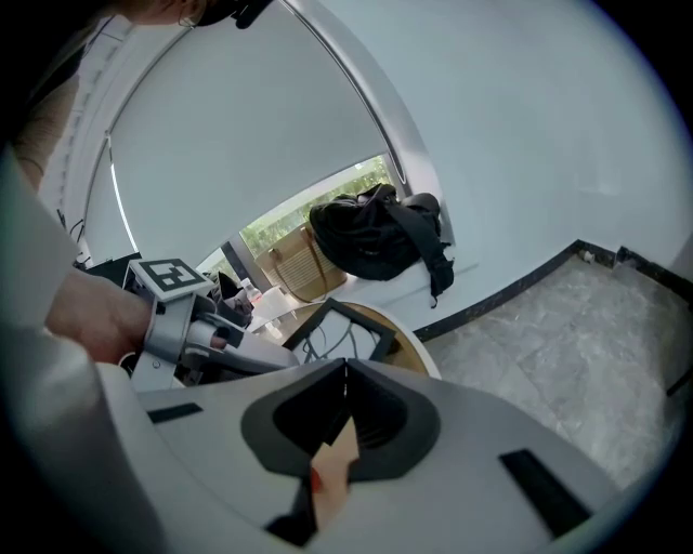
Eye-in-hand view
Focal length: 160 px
depth of the point at (x=246, y=211): 0.622 m
depth of the point at (x=423, y=250): 0.424 m
depth of the point at (x=353, y=135): 0.524 m
